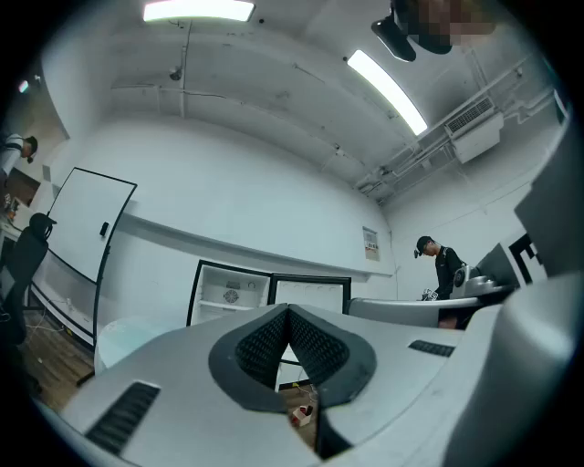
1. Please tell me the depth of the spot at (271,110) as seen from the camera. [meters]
Roughly 1.516 m.
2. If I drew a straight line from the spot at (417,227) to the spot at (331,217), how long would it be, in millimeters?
~1729 mm
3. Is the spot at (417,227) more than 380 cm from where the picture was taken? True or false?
False.
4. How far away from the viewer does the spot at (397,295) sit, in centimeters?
Looks like 204.5 cm.
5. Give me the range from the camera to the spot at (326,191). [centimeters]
210.4 cm or so.
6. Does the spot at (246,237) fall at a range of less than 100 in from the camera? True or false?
True.
